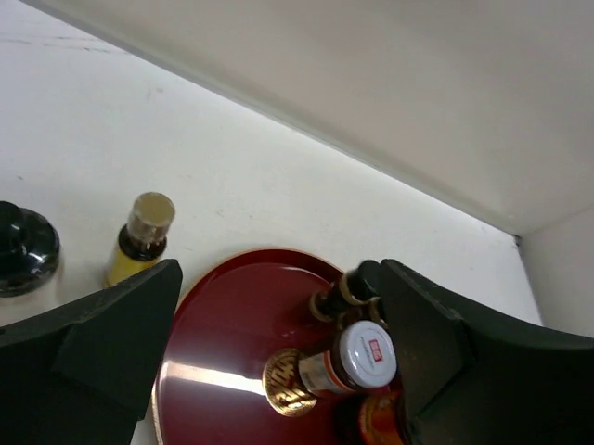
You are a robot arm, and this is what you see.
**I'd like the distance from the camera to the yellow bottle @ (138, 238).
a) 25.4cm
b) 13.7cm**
a

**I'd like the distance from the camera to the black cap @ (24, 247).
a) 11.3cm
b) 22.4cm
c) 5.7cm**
b

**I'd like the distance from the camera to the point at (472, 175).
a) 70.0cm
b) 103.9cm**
a

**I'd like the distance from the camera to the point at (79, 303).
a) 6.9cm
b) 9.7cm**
b

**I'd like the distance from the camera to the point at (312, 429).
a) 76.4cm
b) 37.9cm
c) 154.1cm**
b

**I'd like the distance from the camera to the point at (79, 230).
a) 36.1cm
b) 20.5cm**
a

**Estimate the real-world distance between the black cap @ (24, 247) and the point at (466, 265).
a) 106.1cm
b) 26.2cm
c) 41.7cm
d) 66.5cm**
d

